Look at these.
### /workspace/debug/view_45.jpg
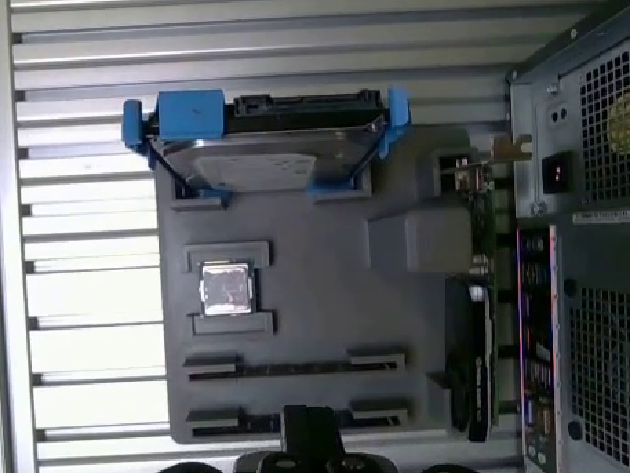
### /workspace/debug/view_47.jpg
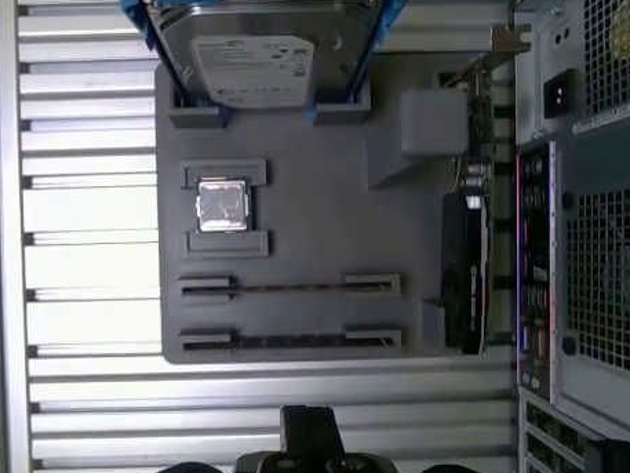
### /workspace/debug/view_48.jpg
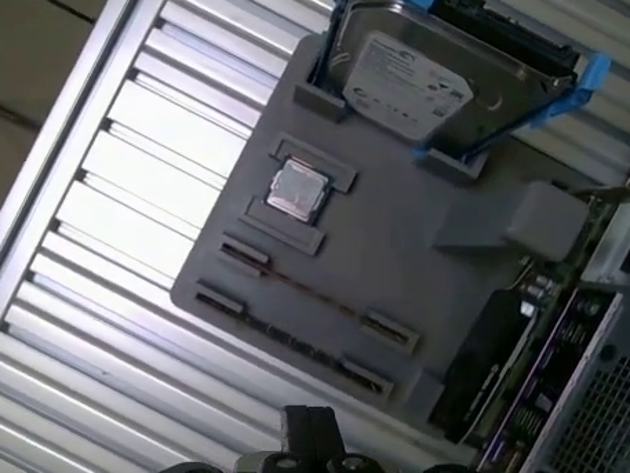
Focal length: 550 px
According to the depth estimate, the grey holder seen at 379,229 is 376 mm from the camera.
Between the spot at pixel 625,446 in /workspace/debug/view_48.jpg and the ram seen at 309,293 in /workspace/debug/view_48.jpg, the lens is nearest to the spot at pixel 625,446 in /workspace/debug/view_48.jpg.
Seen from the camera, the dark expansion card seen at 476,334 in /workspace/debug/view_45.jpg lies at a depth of 308 mm.
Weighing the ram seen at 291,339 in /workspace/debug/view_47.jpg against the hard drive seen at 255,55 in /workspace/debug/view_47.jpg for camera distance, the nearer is the hard drive.
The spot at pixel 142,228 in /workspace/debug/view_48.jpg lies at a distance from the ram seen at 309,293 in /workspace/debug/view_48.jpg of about 123 mm.
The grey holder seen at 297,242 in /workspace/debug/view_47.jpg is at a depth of 371 mm.
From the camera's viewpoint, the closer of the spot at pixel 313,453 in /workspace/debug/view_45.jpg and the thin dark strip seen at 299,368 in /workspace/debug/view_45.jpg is the spot at pixel 313,453 in /workspace/debug/view_45.jpg.
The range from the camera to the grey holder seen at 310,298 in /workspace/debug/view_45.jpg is 372 mm.
